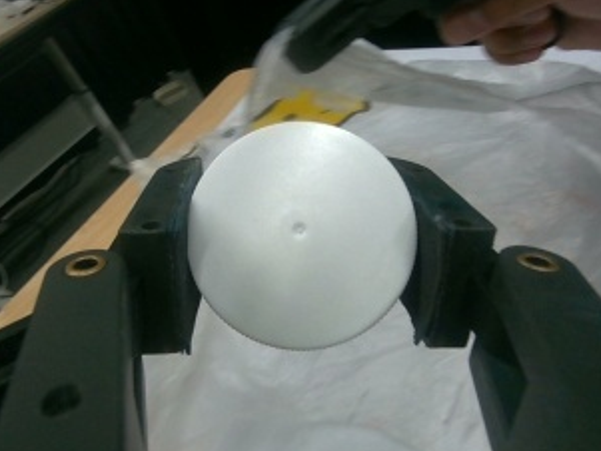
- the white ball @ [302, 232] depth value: 4 inches
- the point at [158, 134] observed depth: 78 inches
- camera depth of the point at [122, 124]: 85 inches
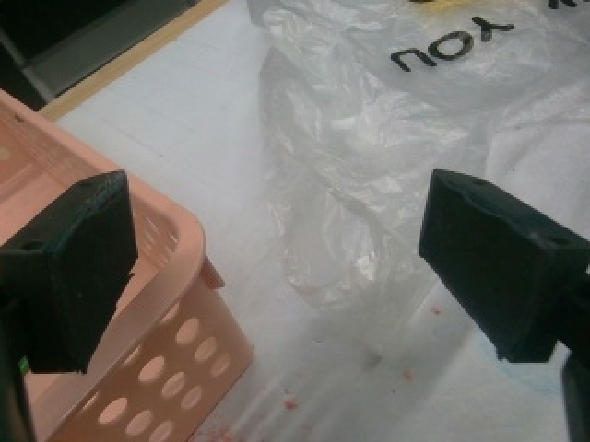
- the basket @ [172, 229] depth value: 5 inches
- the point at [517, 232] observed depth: 3 inches
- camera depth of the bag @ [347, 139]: 10 inches
